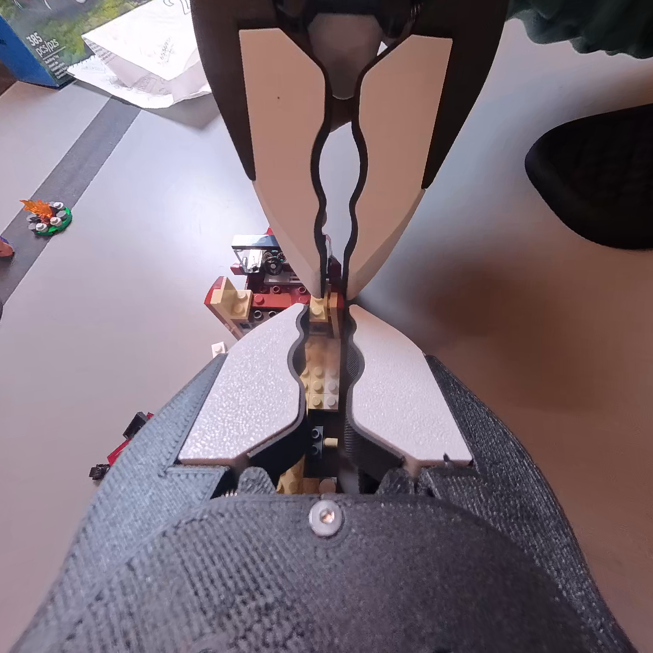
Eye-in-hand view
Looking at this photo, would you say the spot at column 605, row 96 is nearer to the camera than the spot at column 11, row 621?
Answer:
No.
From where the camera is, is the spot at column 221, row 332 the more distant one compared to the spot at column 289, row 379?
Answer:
Yes.
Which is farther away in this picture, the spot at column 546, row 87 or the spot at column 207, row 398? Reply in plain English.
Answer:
The spot at column 546, row 87 is deeper.
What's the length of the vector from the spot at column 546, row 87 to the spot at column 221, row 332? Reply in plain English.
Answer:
That's roughly 15.5 inches.
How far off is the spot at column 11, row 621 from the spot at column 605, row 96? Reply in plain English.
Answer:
Around 22.5 inches.
